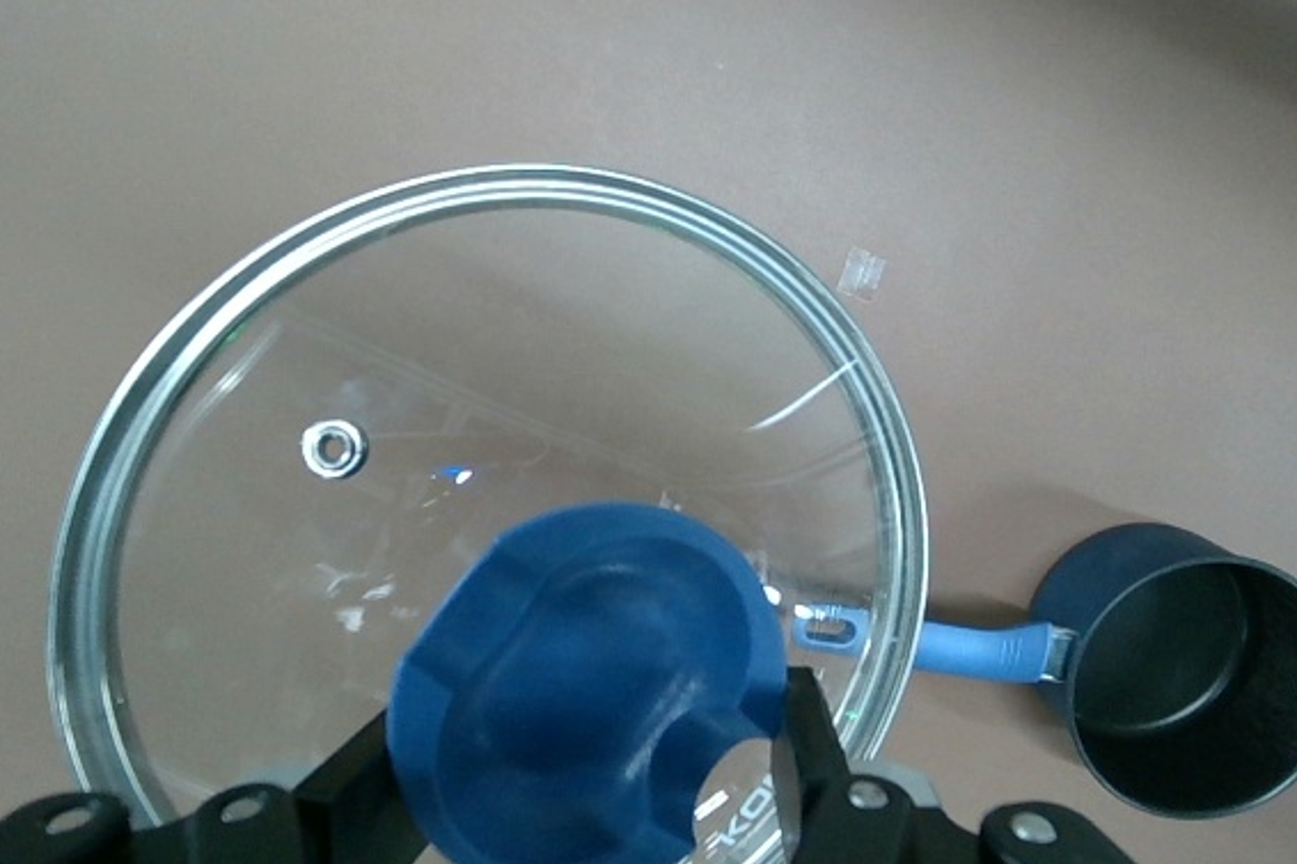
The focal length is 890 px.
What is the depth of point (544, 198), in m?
0.18
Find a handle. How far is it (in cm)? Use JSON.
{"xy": [1025, 654], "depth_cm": 52.2}
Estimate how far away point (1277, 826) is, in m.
0.63
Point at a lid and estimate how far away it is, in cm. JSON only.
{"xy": [461, 356], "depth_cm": 47.6}
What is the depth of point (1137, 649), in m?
0.61
